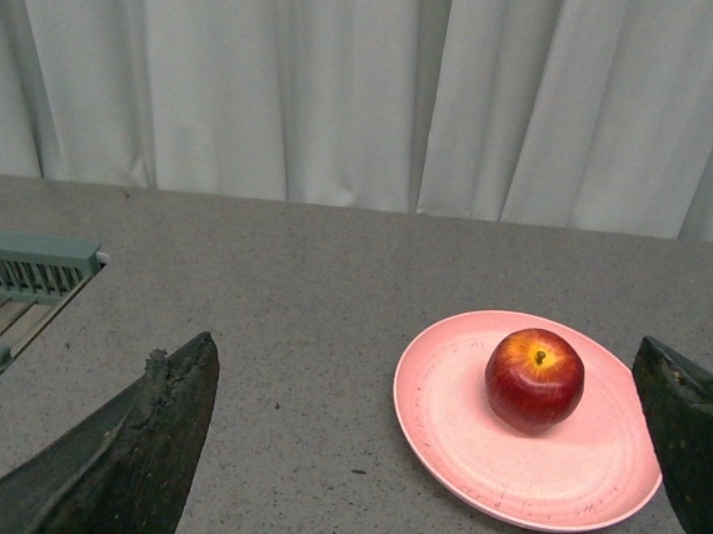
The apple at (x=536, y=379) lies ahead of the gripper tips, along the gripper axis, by 21 cm.
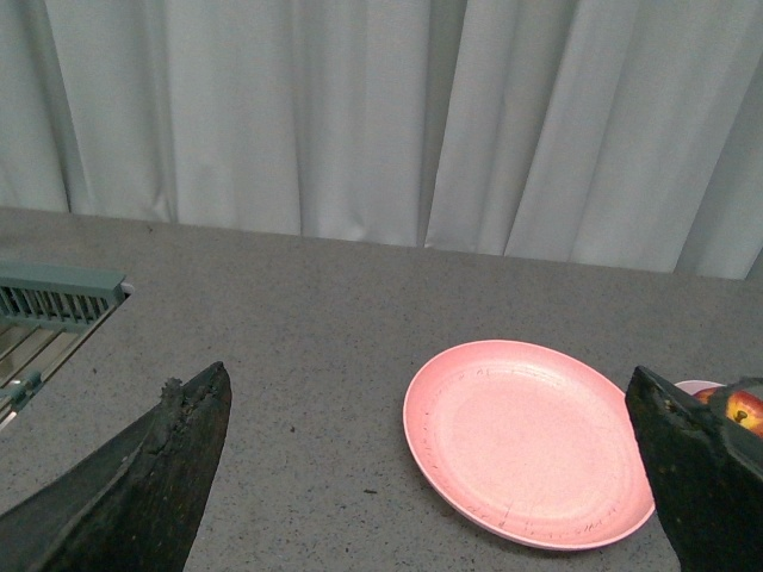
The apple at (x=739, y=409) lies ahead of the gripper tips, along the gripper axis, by 22 cm.
